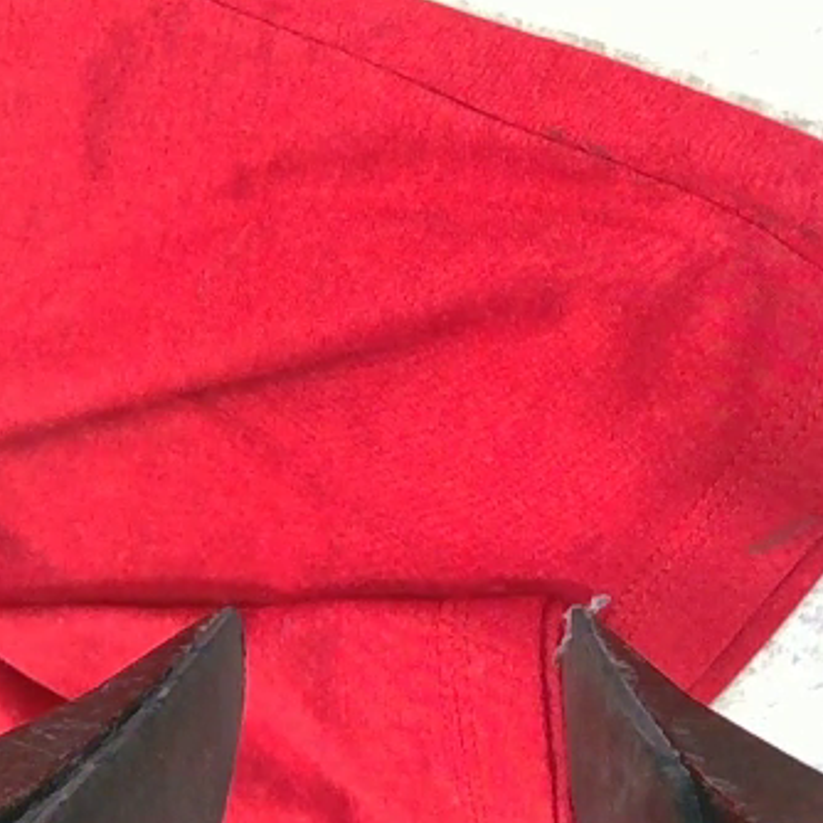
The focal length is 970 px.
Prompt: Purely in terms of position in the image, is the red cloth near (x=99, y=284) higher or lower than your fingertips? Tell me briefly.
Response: The red cloth near (x=99, y=284) is higher in the image.

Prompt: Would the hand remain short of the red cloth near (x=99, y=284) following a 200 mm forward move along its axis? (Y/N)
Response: N

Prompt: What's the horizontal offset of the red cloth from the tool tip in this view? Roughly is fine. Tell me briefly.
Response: I'd say 76 mm to the left.

